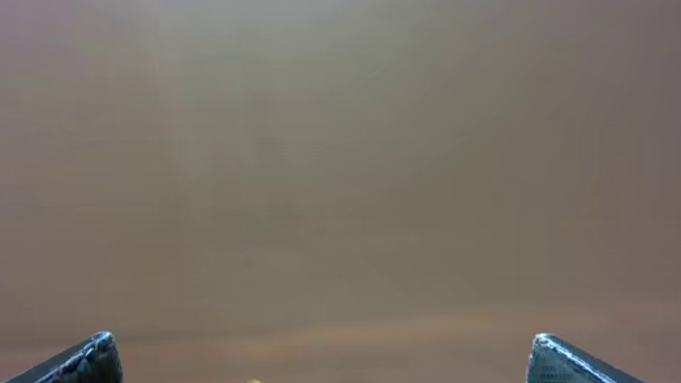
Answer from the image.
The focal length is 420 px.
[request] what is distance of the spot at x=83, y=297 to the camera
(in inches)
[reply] Around 29.2 inches.
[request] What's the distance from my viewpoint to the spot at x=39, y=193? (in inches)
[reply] Approximately 28.3 inches.
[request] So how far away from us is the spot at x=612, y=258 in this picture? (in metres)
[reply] Looks like 0.587 metres.
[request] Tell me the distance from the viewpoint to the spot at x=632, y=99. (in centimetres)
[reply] Depth: 55.4 centimetres.
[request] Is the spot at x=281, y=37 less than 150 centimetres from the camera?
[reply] yes
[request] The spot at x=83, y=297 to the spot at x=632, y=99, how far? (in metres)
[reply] Best guess: 0.915 metres.
